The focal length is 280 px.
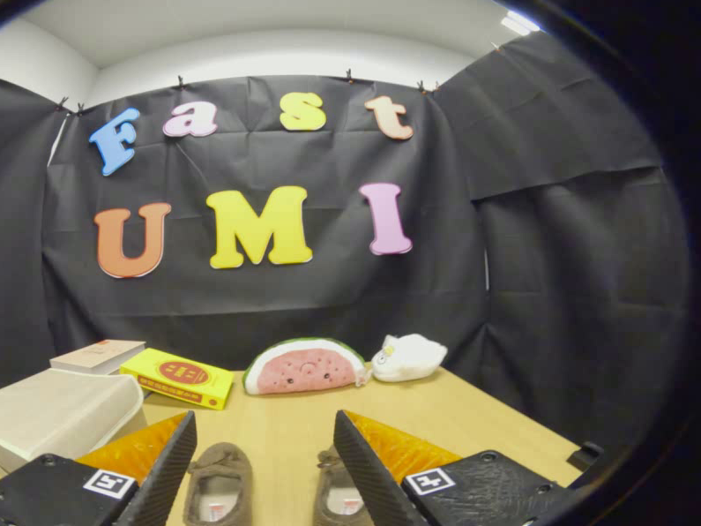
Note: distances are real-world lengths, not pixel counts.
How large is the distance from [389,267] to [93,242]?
1173 mm

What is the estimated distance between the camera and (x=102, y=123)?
850 millimetres

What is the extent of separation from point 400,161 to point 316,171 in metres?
0.361

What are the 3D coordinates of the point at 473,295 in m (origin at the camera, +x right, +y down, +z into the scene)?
(0.521, 0.135, 1.091)

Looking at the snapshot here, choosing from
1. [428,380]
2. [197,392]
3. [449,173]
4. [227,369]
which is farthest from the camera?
[449,173]

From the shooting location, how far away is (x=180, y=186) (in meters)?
0.912

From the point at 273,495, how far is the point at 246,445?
0.149m

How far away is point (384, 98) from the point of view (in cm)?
117.4

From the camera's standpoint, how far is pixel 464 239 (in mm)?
1106

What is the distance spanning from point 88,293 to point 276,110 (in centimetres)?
116.4

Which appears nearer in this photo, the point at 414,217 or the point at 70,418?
the point at 70,418

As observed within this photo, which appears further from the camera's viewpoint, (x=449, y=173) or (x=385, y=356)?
(x=449, y=173)

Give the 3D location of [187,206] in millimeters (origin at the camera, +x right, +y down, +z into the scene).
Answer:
(-583, -253, 907)

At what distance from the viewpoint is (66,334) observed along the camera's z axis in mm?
648

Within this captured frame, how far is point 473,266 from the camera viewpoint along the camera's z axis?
3.604 feet

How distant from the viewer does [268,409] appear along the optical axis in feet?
1.679

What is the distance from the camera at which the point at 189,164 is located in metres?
0.927
